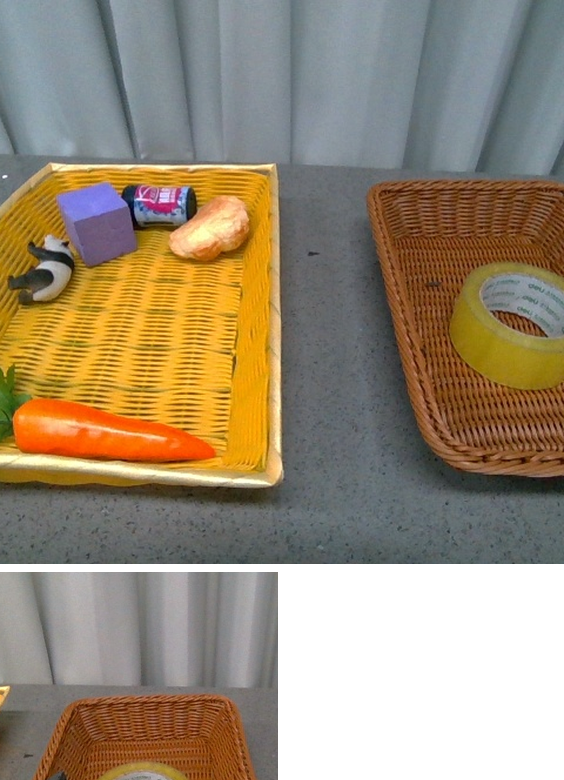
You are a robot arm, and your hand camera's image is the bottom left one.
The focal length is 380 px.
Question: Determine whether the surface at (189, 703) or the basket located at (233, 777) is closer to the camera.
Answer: the basket located at (233, 777)

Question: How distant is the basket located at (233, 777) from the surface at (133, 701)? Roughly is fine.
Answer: 19 cm

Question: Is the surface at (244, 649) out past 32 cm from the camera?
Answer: yes

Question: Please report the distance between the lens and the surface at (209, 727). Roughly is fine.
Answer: 54 cm

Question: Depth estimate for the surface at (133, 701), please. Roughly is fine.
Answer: 54 cm

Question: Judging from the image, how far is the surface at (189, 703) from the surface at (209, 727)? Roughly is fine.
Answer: 4 cm

